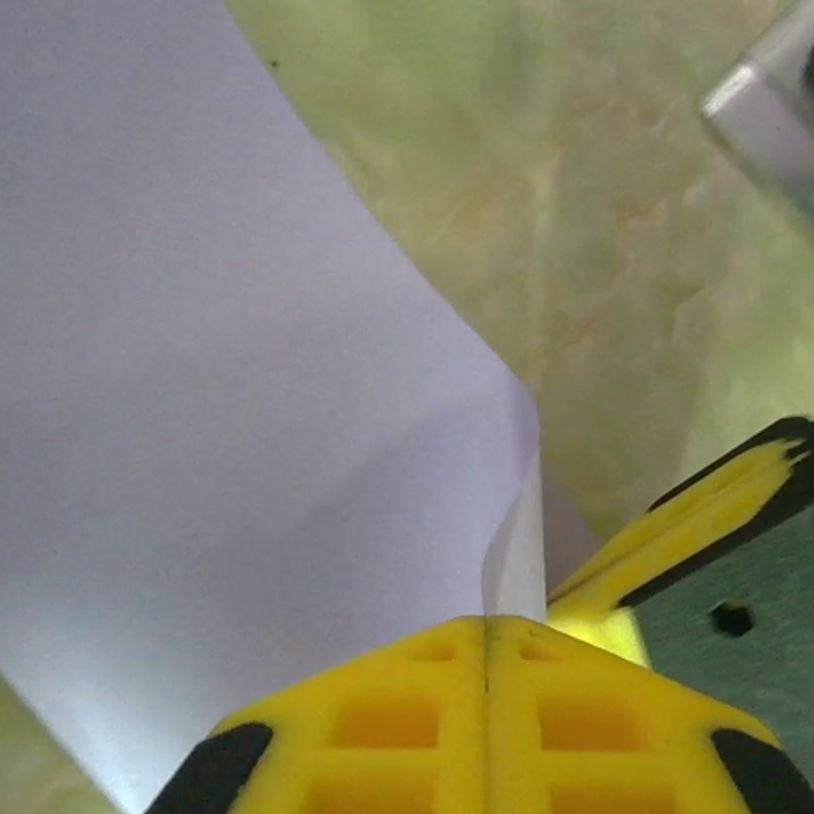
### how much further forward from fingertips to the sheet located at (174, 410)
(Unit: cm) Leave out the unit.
3.4

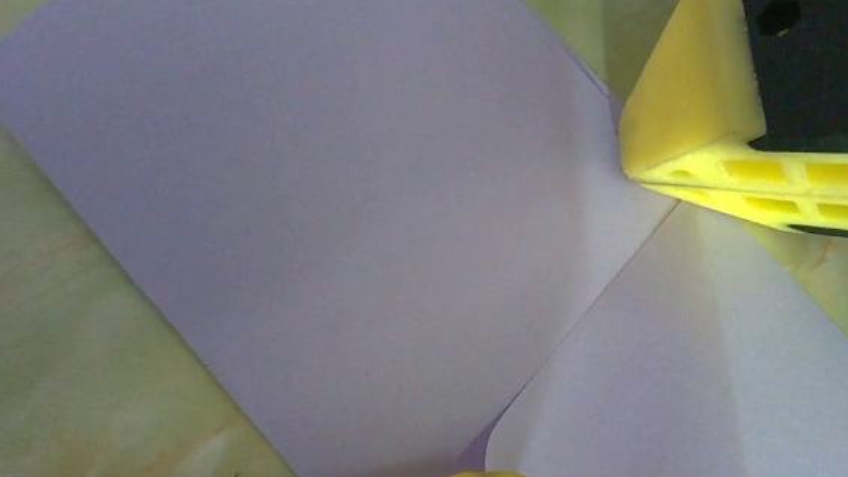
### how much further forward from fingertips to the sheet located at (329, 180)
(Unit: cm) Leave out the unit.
3.6

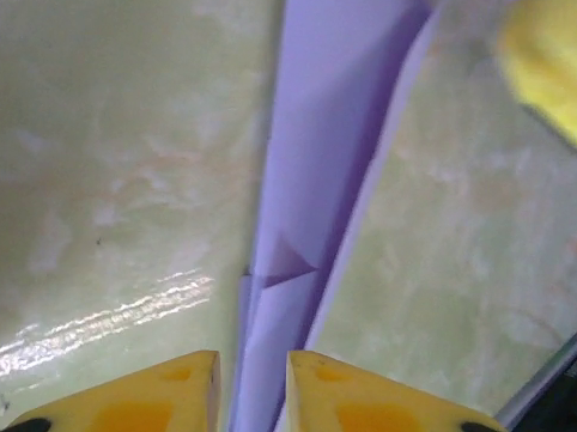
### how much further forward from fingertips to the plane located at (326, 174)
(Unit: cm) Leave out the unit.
8.0

